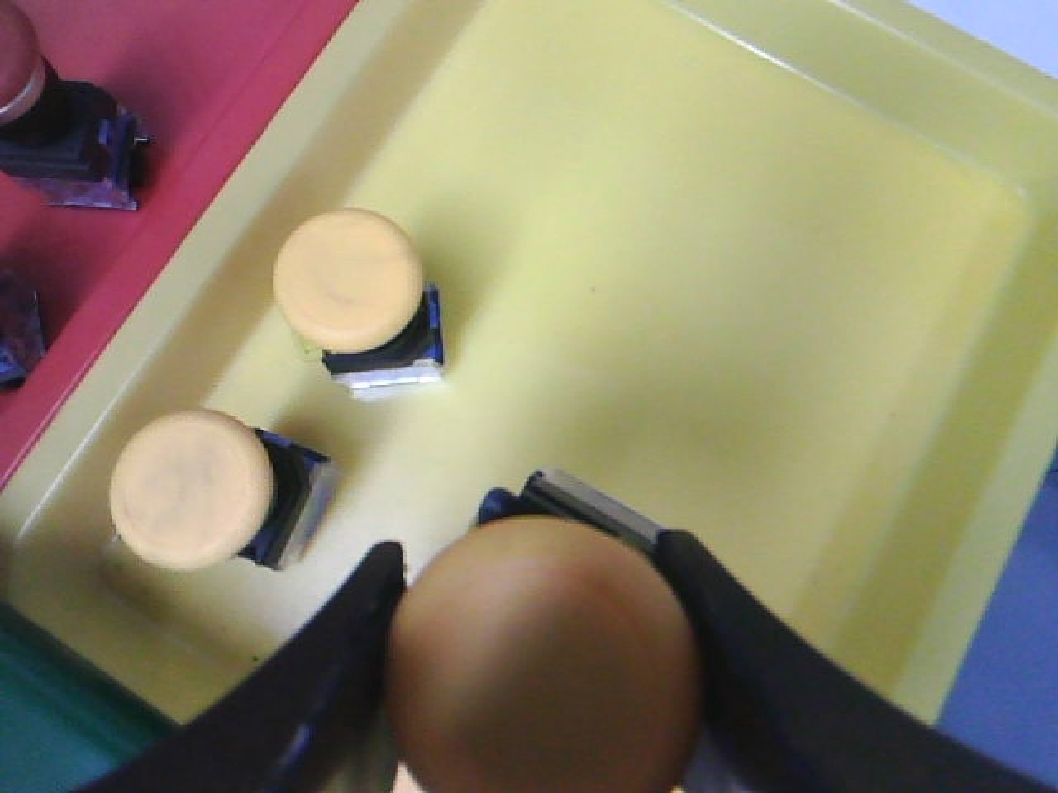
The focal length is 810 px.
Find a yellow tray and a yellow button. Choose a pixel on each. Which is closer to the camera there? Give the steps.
Yellow tray: pixel (736, 240), depth ≈ 29.3 cm
Yellow button: pixel (192, 483), depth ≈ 20.0 cm
Compare the depths: 20.0 < 29.3
Answer: yellow button
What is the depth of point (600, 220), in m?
0.294
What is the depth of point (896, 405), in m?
0.282
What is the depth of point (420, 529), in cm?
27.2
